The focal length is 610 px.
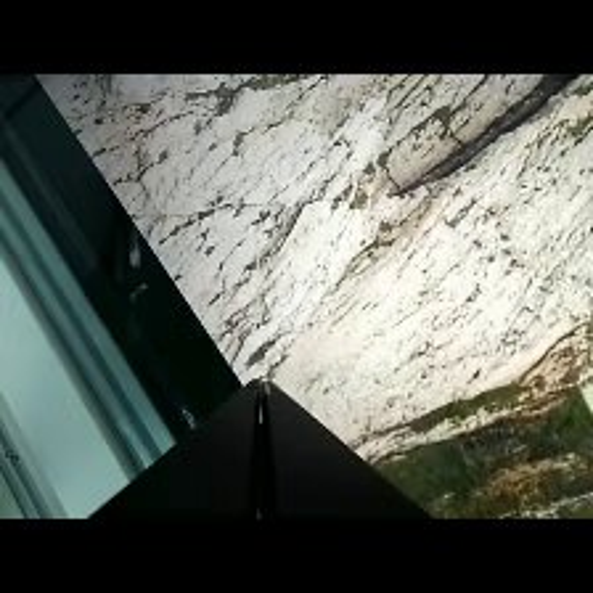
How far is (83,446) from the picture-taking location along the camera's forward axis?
0.475 metres

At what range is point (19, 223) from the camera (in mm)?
532

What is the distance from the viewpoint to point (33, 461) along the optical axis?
490 mm

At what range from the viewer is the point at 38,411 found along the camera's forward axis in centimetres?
49.4

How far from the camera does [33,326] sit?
507 millimetres

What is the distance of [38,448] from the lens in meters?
0.490

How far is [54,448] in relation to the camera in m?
0.484
